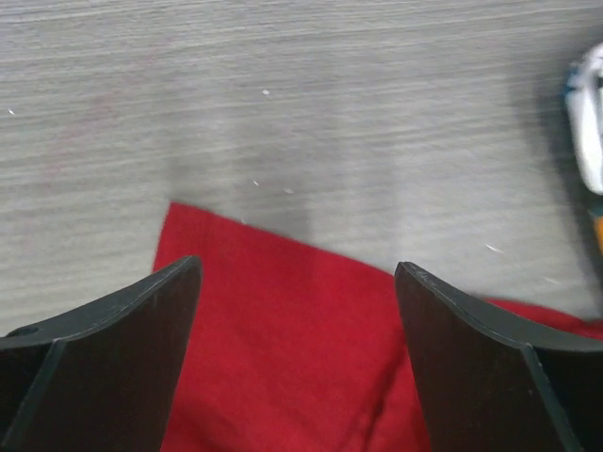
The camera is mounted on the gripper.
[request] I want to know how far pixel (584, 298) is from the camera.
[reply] Somewhere near 10.1 inches.
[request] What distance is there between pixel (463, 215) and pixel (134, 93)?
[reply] About 8.9 inches, straight-line.
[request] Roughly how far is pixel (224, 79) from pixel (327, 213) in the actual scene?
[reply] Around 4.2 inches.
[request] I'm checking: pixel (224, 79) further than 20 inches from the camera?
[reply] no
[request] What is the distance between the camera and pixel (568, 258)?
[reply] Its depth is about 10.0 inches.
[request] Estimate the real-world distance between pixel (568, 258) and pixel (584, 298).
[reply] It's about 1.2 inches.
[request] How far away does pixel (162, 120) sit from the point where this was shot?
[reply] Maybe 9.0 inches.
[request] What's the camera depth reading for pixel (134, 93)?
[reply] It's roughly 8.9 inches from the lens.
